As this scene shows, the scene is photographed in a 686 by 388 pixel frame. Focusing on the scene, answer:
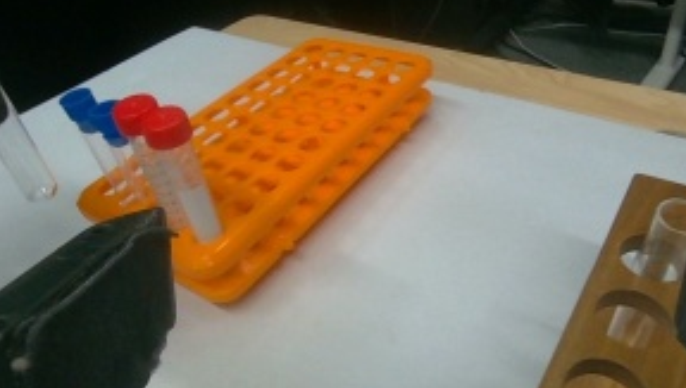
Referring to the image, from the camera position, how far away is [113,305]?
0.071 metres

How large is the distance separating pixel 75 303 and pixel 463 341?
224 millimetres

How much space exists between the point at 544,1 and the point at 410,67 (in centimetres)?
193.2

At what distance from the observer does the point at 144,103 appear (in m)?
0.243

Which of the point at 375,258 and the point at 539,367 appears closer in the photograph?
the point at 539,367

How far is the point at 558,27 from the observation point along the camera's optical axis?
6.145 ft

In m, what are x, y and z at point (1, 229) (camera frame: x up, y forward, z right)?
(-0.026, 0.393, -0.251)

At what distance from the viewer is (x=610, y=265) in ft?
0.573

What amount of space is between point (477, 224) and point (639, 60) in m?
1.619

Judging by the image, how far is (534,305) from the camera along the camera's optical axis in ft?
0.873

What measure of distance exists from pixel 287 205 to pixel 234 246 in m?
0.041

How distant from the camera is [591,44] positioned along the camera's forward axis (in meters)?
1.746

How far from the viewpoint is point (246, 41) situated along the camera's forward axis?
59.7 centimetres

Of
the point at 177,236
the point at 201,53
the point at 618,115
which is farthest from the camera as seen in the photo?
the point at 201,53

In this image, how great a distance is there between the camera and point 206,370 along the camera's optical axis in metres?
0.270

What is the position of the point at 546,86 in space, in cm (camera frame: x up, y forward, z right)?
(9.8, 46.6, 18.7)

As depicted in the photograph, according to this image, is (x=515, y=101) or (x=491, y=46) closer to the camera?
(x=515, y=101)

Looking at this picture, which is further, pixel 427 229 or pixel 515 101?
pixel 515 101

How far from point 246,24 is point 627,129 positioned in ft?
1.623

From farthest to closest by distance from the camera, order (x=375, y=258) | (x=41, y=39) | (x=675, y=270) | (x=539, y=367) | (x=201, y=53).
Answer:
(x=41, y=39) → (x=201, y=53) → (x=375, y=258) → (x=539, y=367) → (x=675, y=270)

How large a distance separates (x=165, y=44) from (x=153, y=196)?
39.5cm

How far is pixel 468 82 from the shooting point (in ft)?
1.611

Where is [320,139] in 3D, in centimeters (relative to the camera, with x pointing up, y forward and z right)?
(3.5, 33.4, -1.4)
